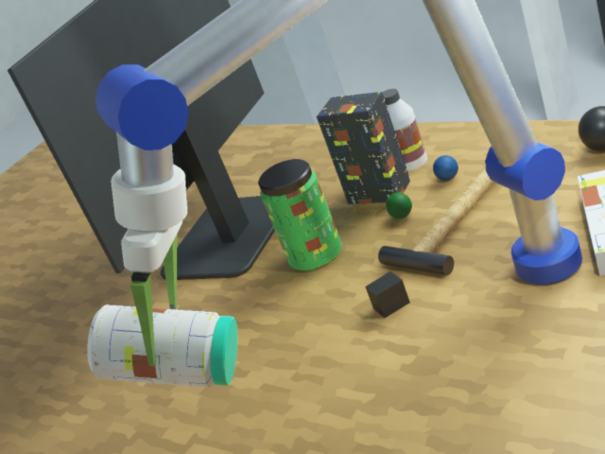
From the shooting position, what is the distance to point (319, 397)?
1167mm

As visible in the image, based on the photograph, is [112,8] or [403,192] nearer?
[112,8]

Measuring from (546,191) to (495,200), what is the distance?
0.263m

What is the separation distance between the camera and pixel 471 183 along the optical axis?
1.463 m

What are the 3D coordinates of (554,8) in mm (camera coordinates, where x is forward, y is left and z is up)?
(2975, -789, 685)

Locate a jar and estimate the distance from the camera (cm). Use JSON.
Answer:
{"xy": [176, 344], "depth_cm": 96.4}

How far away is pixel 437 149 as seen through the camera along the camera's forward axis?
5.203 ft

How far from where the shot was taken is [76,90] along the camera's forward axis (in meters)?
1.261

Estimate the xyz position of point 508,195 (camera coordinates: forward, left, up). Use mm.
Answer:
(1400, -303, 47)

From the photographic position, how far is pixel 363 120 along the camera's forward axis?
1.420 metres

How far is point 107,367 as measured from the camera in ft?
3.210

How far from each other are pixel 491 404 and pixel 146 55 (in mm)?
715

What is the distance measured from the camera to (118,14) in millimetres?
1348

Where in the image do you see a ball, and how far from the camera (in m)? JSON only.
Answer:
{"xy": [399, 205], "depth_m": 1.419}

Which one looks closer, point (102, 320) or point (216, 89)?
point (102, 320)

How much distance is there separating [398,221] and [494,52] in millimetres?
434

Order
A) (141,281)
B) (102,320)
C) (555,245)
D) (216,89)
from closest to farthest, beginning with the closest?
1. (141,281)
2. (102,320)
3. (555,245)
4. (216,89)

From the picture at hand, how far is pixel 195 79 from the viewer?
86.7 centimetres

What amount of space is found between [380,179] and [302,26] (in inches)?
75.59
